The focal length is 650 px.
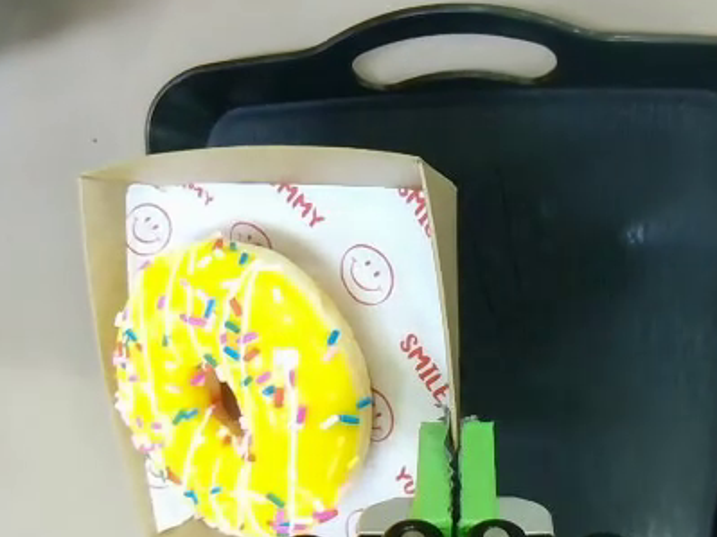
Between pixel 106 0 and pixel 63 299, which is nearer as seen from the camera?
pixel 106 0

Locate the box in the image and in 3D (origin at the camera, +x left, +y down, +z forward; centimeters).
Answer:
(110, 254), at (8.6, -0.5, 21.5)

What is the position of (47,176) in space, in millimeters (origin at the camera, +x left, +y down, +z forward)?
(186, -54, 356)

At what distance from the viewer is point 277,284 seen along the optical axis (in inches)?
6.84

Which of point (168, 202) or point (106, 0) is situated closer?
point (168, 202)

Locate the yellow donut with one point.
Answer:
(241,385)

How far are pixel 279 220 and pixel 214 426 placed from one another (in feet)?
0.219

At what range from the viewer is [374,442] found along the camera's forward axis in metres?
0.195

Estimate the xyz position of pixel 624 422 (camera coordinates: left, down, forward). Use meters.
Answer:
(-0.122, 0.072, 0.277)

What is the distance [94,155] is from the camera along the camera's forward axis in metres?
0.341

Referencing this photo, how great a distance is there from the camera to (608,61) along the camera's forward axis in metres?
0.235

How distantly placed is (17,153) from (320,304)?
0.942 ft

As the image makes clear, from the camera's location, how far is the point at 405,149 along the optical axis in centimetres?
28.3

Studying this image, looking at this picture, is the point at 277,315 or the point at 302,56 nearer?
the point at 277,315

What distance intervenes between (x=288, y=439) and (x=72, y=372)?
268mm

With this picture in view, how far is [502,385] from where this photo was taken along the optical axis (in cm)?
29.2

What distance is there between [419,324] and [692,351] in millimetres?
154

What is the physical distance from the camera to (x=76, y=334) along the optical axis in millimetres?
375

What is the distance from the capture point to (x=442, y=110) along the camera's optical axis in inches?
10.77

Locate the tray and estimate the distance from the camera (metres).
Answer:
(622,200), 0.257 metres
